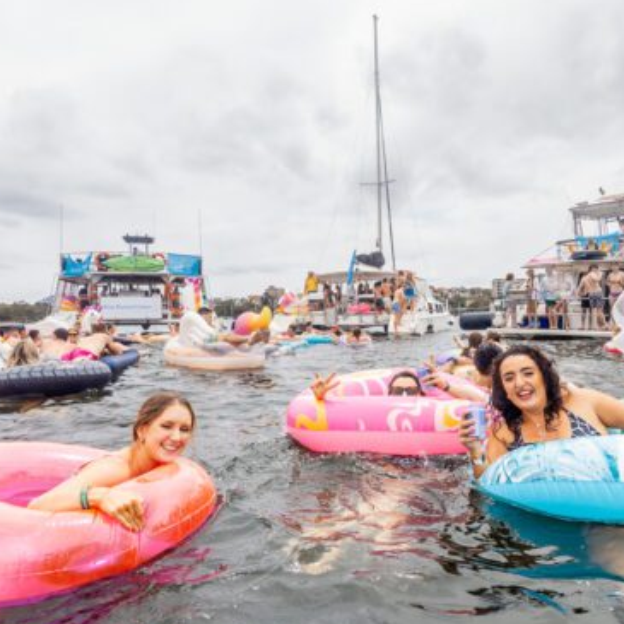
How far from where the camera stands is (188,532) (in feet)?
12.6

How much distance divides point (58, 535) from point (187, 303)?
24.0m

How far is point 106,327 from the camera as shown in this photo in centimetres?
2123

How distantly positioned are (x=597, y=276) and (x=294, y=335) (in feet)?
39.1

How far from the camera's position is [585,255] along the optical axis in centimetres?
2177

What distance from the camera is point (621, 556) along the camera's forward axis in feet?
10.6

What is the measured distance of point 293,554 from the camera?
360 centimetres

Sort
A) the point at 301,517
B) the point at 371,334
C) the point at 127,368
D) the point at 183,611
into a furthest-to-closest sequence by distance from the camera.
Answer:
the point at 371,334 → the point at 127,368 → the point at 301,517 → the point at 183,611

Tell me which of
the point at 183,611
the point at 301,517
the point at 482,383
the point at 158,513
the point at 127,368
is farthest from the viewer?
the point at 127,368

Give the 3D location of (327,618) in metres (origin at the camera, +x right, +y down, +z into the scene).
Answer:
(0.08, 1.48, 2.82)

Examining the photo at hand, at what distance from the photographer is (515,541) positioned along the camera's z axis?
3616mm

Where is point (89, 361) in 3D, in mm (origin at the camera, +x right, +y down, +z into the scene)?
(-3763, 879, 10511)

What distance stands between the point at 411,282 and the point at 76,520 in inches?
1079

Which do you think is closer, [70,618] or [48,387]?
[70,618]

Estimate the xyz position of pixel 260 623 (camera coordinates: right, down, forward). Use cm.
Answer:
(-23, 149, 281)

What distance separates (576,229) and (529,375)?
24.6 m

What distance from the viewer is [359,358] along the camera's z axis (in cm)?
1798

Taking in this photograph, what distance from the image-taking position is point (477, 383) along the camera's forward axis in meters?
7.37

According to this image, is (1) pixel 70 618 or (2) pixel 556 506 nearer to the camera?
(1) pixel 70 618

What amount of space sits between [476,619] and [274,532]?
5.40 ft

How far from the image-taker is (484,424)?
4.47 meters

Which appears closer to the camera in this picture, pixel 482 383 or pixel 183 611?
pixel 183 611

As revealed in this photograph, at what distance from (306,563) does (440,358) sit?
8093 mm
